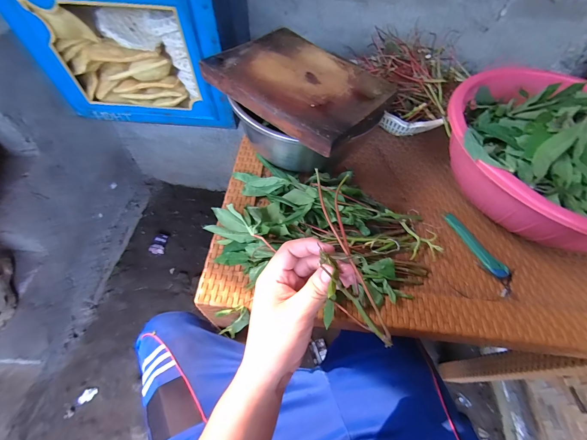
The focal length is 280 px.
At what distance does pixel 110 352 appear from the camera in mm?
1031

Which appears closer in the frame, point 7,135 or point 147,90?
point 147,90

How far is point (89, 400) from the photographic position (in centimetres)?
93.5

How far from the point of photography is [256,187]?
0.554 metres

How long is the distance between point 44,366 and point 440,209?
4.223 feet

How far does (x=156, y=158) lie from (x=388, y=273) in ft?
4.050

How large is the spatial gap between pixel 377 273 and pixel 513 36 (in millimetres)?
867

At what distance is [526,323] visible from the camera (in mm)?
442

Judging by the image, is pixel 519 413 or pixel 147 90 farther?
pixel 519 413

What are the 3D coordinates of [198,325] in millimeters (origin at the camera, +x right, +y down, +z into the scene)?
(-193, 213, 562)

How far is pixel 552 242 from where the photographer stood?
0.452 metres

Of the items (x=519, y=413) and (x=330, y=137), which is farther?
(x=519, y=413)

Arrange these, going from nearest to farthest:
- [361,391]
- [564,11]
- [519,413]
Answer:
[361,391] < [564,11] < [519,413]

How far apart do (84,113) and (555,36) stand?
1334 mm

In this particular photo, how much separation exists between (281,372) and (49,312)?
1.057m

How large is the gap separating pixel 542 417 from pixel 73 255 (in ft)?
5.338

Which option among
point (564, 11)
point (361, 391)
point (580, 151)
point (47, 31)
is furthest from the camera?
point (564, 11)

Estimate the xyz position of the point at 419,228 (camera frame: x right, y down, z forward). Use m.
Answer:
(0.244, 0.017, 0.538)

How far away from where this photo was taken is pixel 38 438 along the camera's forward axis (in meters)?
0.867

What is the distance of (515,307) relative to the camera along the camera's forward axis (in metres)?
0.457

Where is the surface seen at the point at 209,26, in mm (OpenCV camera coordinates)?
(-164, -378, 540)

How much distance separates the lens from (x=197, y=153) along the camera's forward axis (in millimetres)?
1251

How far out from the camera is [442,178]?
61.7 cm
